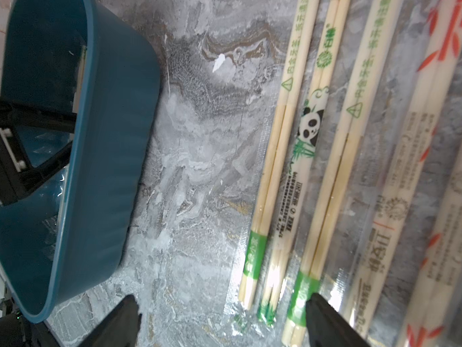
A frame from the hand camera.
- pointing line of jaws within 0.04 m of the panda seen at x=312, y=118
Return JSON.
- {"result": false}
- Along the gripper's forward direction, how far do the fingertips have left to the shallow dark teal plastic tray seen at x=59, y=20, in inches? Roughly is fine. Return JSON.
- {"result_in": 7}
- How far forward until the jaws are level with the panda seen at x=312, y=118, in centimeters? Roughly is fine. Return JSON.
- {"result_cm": 6}
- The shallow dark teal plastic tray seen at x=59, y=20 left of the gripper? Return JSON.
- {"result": true}
